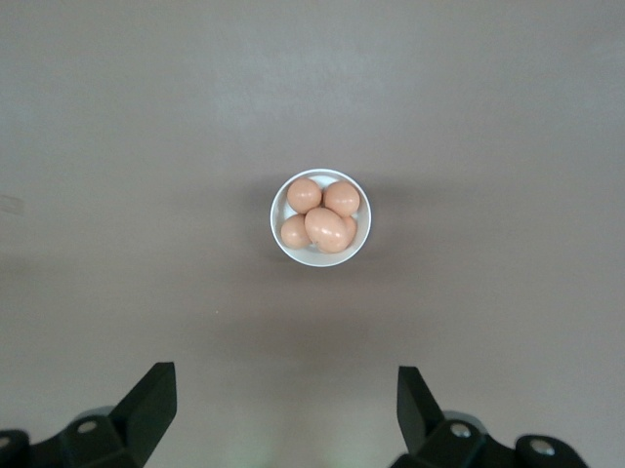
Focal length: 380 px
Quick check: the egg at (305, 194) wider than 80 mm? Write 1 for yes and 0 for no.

0

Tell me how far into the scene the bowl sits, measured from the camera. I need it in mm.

460 mm.

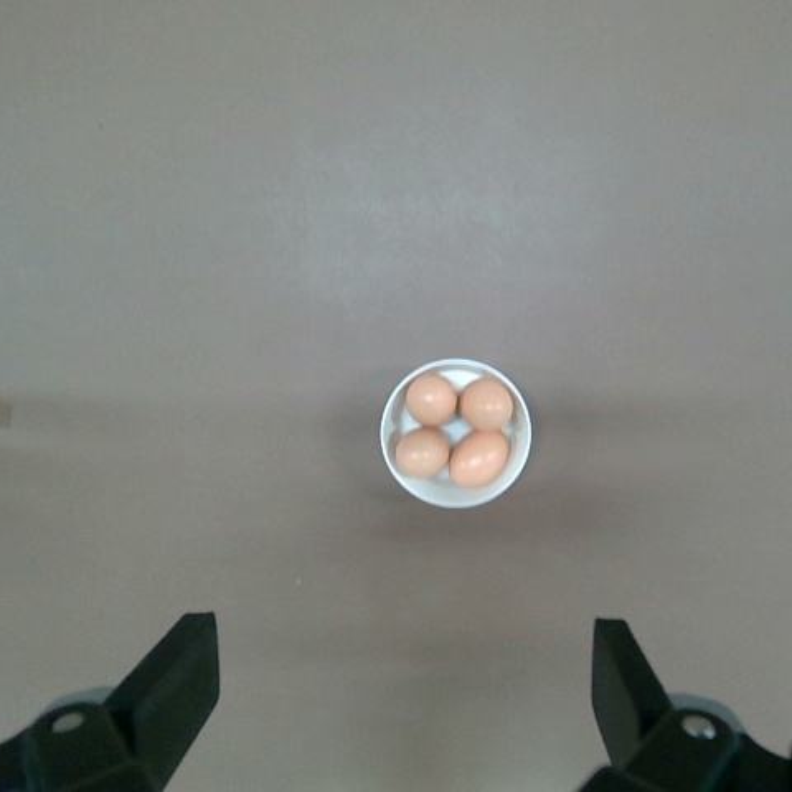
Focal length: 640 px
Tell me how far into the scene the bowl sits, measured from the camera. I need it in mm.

516 mm.

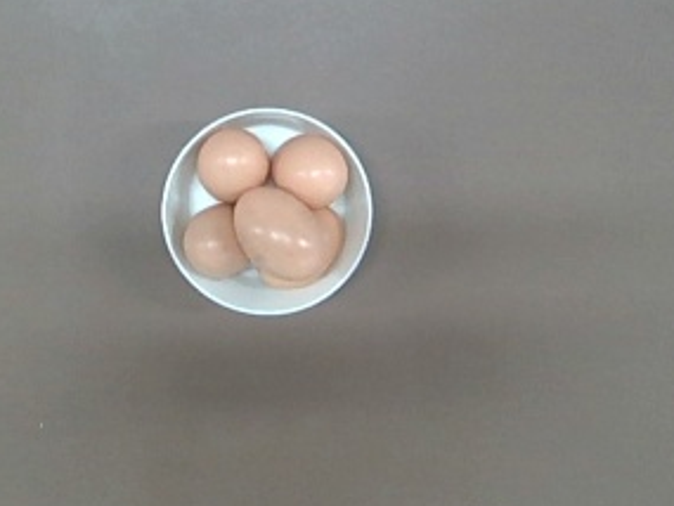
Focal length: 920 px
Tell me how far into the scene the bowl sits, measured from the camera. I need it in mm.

530 mm.

